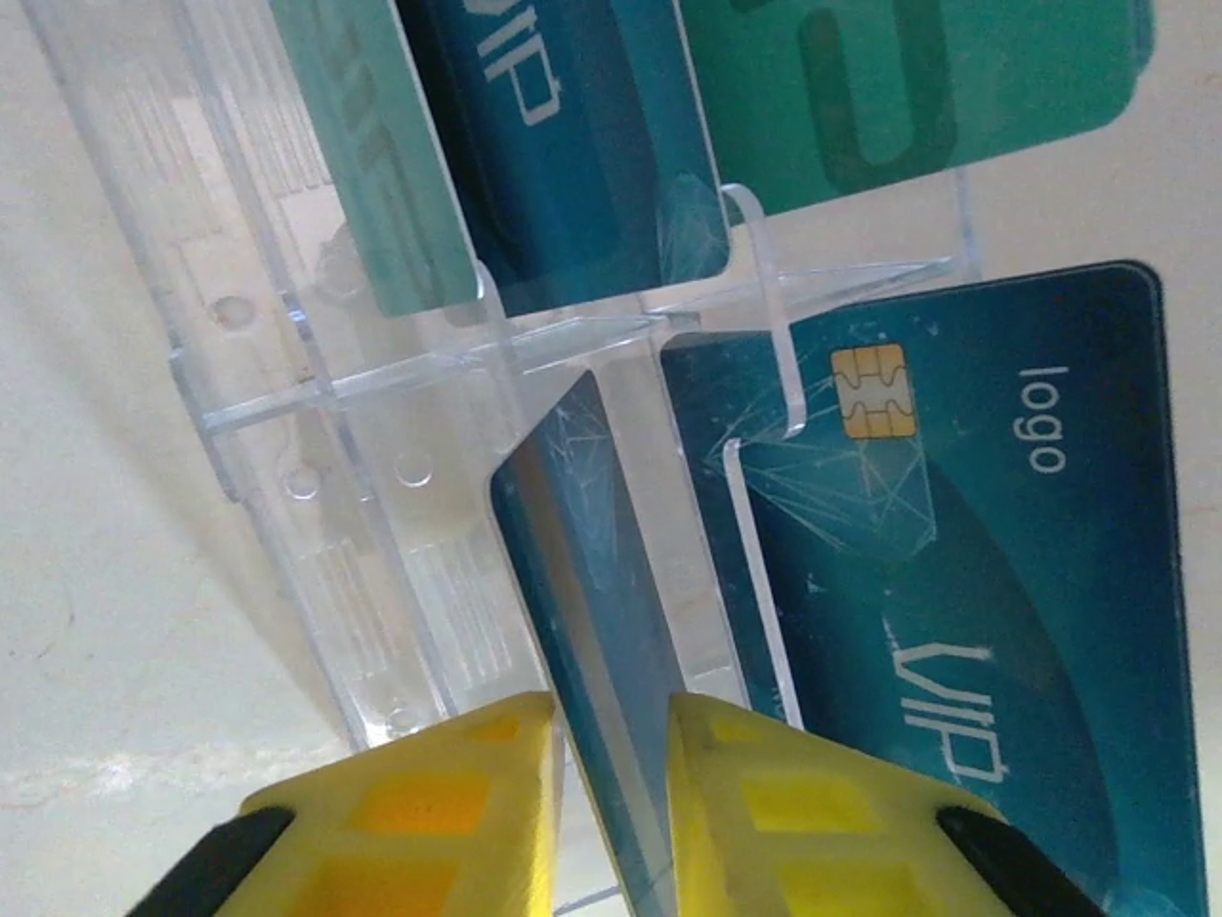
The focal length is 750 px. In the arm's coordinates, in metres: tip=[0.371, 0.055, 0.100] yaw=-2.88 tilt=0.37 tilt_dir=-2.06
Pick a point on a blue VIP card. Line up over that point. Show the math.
Blue VIP card: at (993, 575)
Spot straight below the gripper: (618, 726)
Gap right in the image ~ 0.041 m
Gap up in the image ~ 0.022 m
Image right, in the arm's axes = (cos(yaw), sin(yaw)) = (cos(-2.88), sin(-2.88)) = (-0.966, -0.259)
Image up, in the arm's axes = (-sin(yaw), cos(yaw)) = (0.259, -0.966)
Move = gap right * image right + gap up * image up = 0.041 * (-0.966, -0.259) + 0.022 * (0.259, -0.966) = (-0.034, -0.032) m
Goal = tip + move = (0.371, 0.055) + (-0.034, -0.032) = (0.337, 0.023) m
Length of the move = sqrt((-0.034)**2 + (-0.032)**2) = 0.047 m
Lined up before moving (within 0.02 m)? 0.047 >= 0.02, so no
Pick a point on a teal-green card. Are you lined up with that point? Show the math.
Teal-green card: at (917, 79)
Spot straight below the gripper: (618, 726)
Gap right in the image ~ 0.024 m
Gap up in the image ~ 0.072 m
Image right, in the arm's axes = (cos(yaw), sin(yaw)) = (cos(-2.88), sin(-2.88)) = (-0.966, -0.259)
Image up, in the arm's axes = (-sin(yaw), cos(yaw)) = (0.259, -0.966)
Move = gap right * image right + gap up * image up = 0.024 * (-0.966, -0.259) + 0.072 * (0.259, -0.966) = (-0.005, -0.076) m
Goal = tip + move = (0.371, 0.055) + (-0.005, -0.076) = (0.366, -0.021) m
Length of the move = sqrt((-0.005)**2 + (-0.076)**2) = 0.076 m
Lined up (within 0.02 m)? 0.076 >= 0.02, so no
